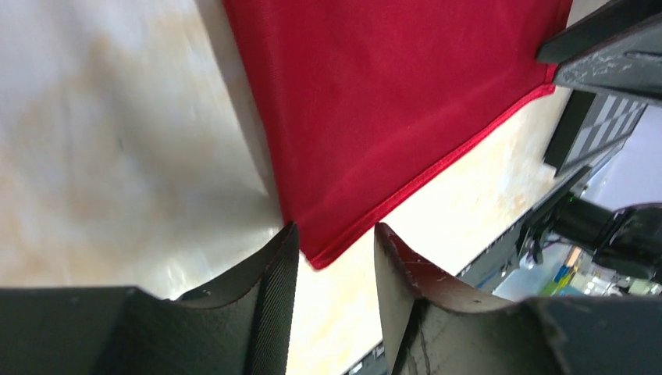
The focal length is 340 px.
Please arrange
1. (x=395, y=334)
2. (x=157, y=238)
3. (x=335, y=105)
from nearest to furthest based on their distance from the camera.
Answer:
(x=395, y=334), (x=157, y=238), (x=335, y=105)

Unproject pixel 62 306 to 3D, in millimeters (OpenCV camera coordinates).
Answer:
(-27, 12, 33)

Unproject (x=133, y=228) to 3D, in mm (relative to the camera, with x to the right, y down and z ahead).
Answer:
(-66, 13, 109)

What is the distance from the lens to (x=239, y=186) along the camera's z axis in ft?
0.421

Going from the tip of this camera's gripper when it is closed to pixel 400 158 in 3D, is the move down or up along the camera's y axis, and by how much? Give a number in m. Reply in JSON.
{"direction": "up", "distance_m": 0.035}

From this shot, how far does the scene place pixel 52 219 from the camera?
9.3 centimetres

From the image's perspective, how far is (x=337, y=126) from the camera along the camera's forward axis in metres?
0.144

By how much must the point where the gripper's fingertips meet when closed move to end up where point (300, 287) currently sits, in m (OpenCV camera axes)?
(-0.020, 0.034, 0.033)

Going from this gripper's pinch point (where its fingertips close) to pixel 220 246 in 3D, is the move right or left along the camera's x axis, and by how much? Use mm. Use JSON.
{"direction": "left", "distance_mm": 47}

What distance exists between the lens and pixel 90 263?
0.105 metres

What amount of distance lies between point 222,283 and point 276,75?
70 millimetres

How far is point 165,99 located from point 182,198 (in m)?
0.034

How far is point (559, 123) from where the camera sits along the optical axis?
1.118 ft

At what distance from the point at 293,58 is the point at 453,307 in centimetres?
9.4

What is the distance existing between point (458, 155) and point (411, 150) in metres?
0.048

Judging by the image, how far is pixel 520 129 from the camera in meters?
0.284

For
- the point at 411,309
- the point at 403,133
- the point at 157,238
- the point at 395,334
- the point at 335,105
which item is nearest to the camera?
the point at 411,309

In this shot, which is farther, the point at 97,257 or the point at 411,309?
the point at 97,257

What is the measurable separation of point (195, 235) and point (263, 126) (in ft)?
0.157

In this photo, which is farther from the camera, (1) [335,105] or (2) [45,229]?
(1) [335,105]

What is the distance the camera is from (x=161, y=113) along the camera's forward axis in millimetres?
99

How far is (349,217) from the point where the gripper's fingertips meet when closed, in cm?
2.7

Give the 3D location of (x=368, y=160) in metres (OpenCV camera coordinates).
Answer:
(0.016, -0.013, 0.166)

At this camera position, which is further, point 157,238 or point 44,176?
point 157,238

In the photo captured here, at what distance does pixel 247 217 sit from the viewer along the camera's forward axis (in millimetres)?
137

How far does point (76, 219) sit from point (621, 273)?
0.536 meters

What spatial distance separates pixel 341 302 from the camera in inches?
8.67
